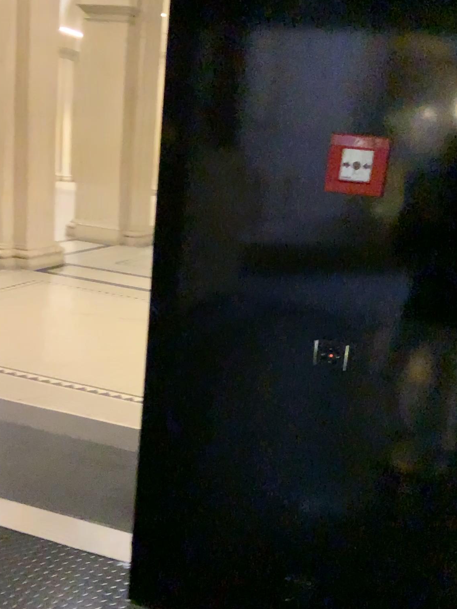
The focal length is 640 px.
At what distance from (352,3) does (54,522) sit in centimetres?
202

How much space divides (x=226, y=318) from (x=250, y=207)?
298 mm

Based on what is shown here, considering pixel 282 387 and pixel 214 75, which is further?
pixel 282 387

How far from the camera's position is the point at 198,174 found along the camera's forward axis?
163 cm

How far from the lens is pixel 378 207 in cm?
151

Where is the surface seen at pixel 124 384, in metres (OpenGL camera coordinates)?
(-0.63, -0.48, -3.86)

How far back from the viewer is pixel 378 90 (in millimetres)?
1459

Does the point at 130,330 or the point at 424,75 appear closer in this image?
the point at 424,75

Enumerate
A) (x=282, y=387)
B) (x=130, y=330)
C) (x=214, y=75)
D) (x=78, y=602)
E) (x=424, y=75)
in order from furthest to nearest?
1. (x=130, y=330)
2. (x=78, y=602)
3. (x=282, y=387)
4. (x=214, y=75)
5. (x=424, y=75)

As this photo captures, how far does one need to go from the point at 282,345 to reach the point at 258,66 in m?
0.69

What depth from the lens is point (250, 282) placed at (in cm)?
165

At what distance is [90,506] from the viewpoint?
2.55 metres

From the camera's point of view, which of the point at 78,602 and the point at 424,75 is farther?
the point at 78,602

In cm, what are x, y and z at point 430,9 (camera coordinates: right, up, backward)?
(44, 64, -140)

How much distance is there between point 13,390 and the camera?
12.0 ft

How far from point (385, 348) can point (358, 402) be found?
160mm

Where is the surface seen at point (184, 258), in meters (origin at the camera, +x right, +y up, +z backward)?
(-0.12, 0.12, -1.69)

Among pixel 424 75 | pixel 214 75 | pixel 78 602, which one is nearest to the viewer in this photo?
pixel 424 75

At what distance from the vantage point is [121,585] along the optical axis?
7.01ft

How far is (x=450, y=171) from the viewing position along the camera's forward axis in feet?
4.74

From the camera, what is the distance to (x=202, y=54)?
1563 millimetres

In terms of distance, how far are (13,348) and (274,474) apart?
3028 mm

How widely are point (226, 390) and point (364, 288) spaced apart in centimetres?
47
